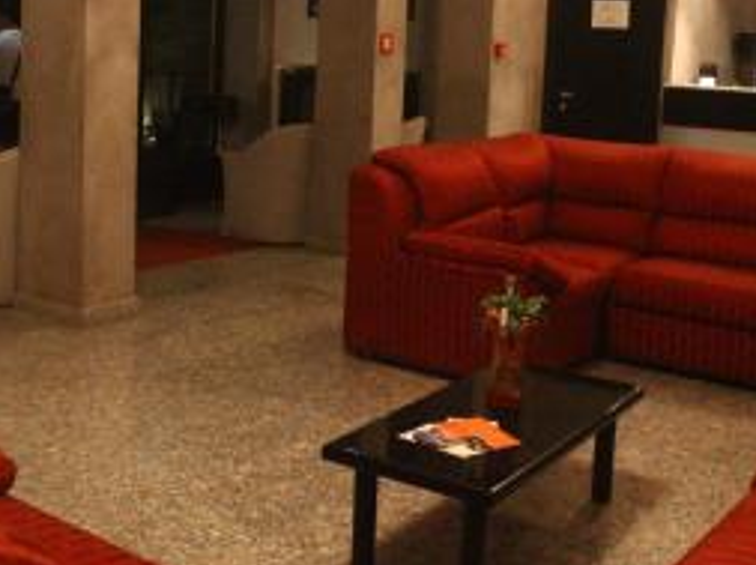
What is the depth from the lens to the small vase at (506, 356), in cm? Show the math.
Edges: (501, 312), (495, 411)
Physical size parallel to the image plane ≈ 28.2 cm
Size in the image = √((501 - 495)² + (411 - 312)²) = 99 px
Focal length ≈ 1150 px
Distance from the camera = focal length · physical size / size in the image = 1150 · 28.2 / 99 = 327.6 cm
